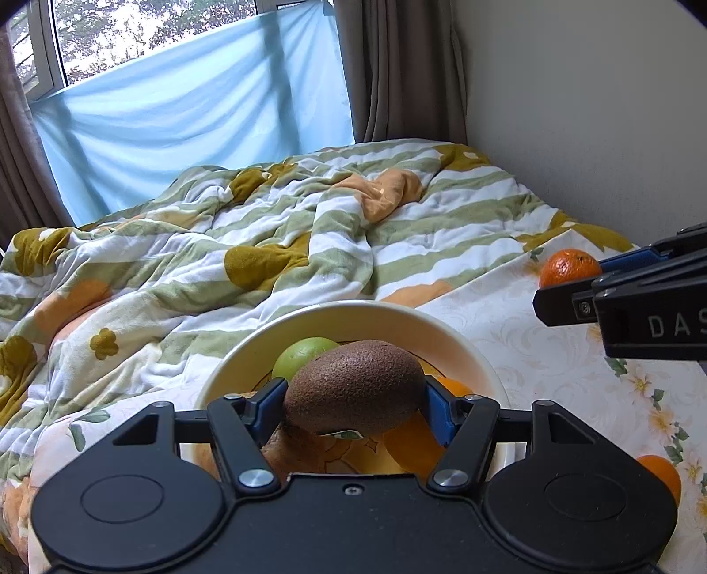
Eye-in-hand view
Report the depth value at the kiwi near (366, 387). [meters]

Around 0.117 m.

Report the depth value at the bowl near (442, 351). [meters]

Around 0.215 m.

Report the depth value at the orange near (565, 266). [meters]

Around 0.124 m.

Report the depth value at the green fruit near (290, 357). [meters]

Around 0.187 m.

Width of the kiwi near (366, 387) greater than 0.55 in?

yes

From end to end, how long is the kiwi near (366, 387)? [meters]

Maybe 0.053 m.

